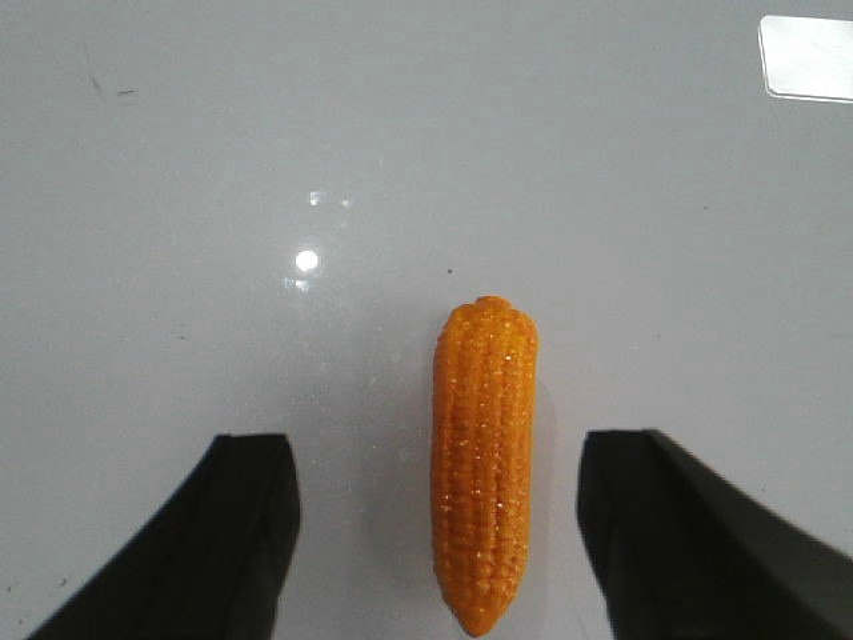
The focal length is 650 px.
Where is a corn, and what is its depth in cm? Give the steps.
Pixel: (484, 380)
Edges: (432, 464), (529, 468)
Size in pixels = √((529 − 432)² + (468 − 464)²) = 97 px
Real size ≈ 3.9 cm
Distance from the camera = focal length × real size / size in pixels = 650 × 3.9 / 97 = 26.1 cm
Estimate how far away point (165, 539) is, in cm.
8.6
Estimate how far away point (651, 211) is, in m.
0.362
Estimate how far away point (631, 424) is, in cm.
30.9
